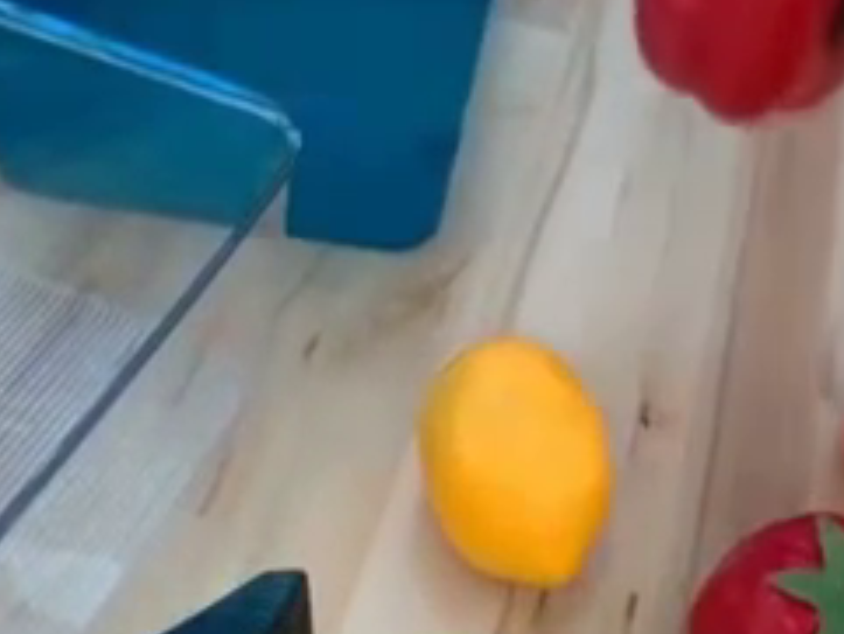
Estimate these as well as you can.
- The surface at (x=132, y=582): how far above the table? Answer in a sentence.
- Measured up from the table, the surface at (x=132, y=582) is at 0 millimetres.
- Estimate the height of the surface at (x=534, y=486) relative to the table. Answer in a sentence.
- Relative to the table, the height of the surface at (x=534, y=486) is 43 millimetres.
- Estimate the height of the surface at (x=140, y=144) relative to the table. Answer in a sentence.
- The surface at (x=140, y=144) is 37 millimetres above the table.
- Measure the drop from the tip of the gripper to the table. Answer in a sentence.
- The tool tip's height over the table is 202 millimetres.
